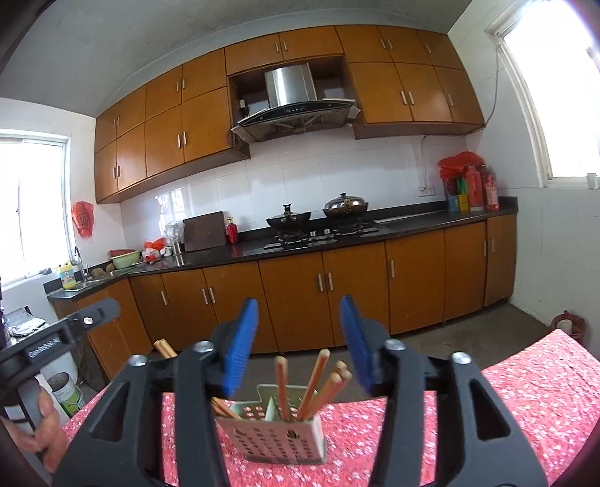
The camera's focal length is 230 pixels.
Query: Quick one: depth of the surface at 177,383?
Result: Approx. 58 millimetres.
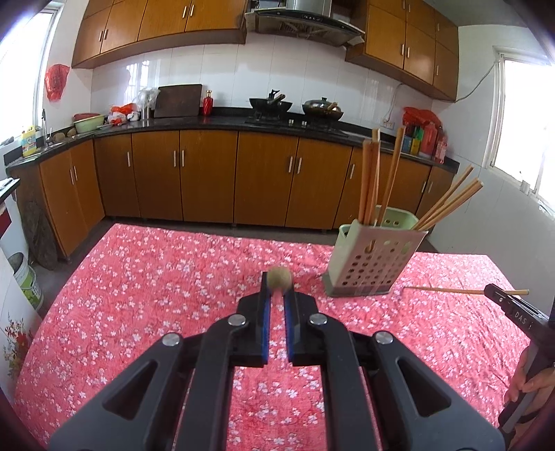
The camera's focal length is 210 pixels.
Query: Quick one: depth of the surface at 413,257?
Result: Approx. 461 millimetres.
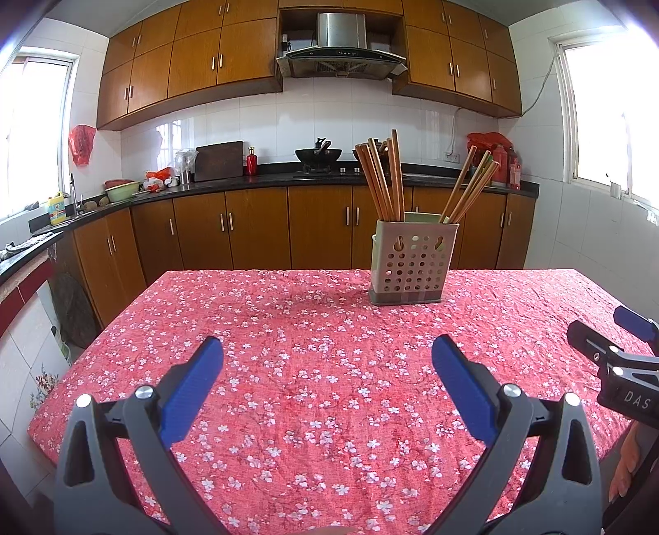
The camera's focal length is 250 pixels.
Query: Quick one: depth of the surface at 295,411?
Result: Approx. 227 millimetres.
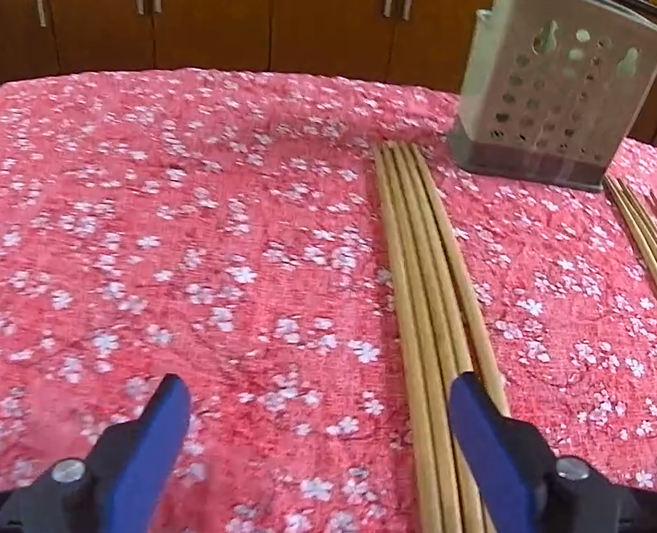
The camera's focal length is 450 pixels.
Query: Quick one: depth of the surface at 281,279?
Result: Approx. 215 millimetres.
